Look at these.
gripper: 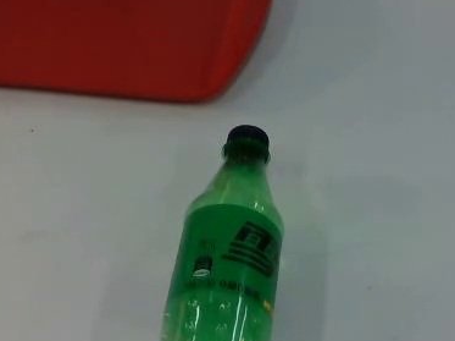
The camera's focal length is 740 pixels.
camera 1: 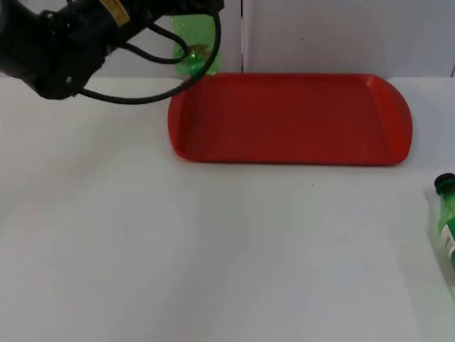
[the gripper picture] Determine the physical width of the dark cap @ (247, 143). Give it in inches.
1 inch

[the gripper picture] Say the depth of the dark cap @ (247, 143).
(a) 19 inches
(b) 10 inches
a

